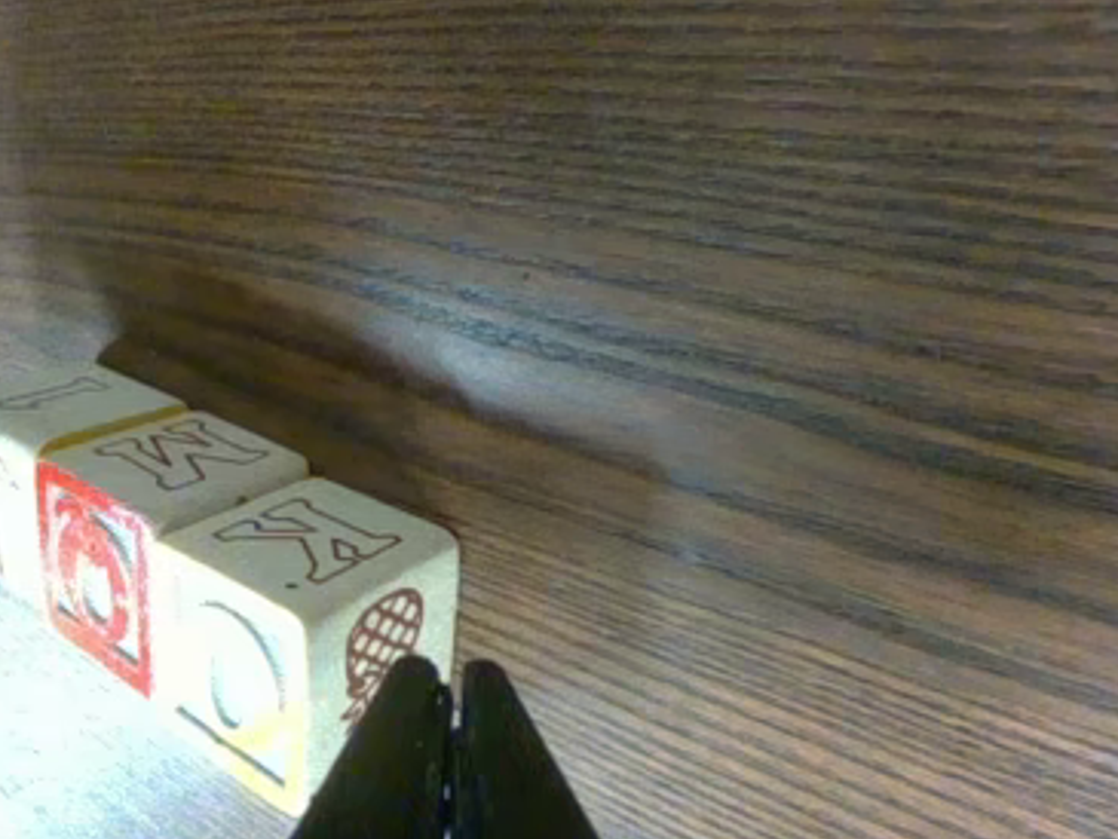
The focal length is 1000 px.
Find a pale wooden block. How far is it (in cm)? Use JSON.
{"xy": [310, 577], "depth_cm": 12.6}
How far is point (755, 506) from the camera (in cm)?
11.2
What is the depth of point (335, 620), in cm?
12.1
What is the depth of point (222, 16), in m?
0.151
